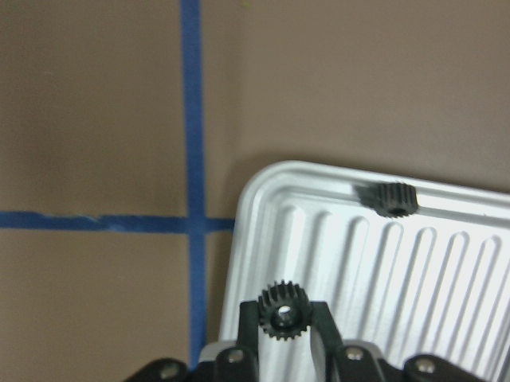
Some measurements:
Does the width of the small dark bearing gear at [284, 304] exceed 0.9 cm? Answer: Yes.
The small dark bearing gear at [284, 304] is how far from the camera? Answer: Roughly 14.6 cm.
